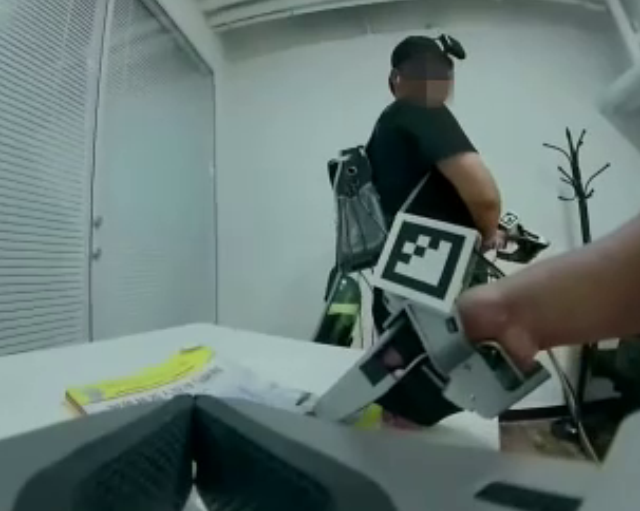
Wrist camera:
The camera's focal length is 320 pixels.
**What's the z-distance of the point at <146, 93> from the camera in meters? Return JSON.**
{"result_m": 1.106}

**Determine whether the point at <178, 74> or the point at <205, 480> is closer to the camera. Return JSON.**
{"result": "point at <205, 480>"}

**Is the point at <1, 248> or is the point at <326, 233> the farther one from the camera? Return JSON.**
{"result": "point at <326, 233>"}

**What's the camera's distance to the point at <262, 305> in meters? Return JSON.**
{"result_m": 1.858}

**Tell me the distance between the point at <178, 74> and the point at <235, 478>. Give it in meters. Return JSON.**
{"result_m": 1.797}

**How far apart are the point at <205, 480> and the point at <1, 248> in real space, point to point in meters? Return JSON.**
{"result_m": 0.790}

